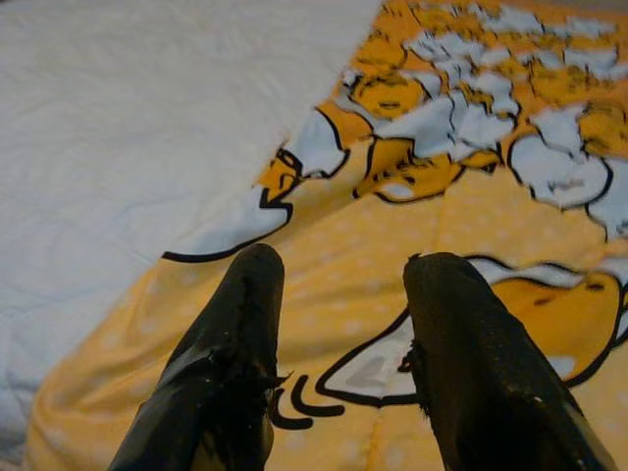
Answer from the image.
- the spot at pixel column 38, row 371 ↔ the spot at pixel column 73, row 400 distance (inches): 1.7
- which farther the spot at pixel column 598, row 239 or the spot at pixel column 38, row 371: spot at pixel column 598, row 239
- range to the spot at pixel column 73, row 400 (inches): 9.4
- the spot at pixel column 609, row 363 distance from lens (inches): 10.5
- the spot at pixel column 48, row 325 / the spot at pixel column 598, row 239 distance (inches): 17.9
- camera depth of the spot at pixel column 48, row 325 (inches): 11.2
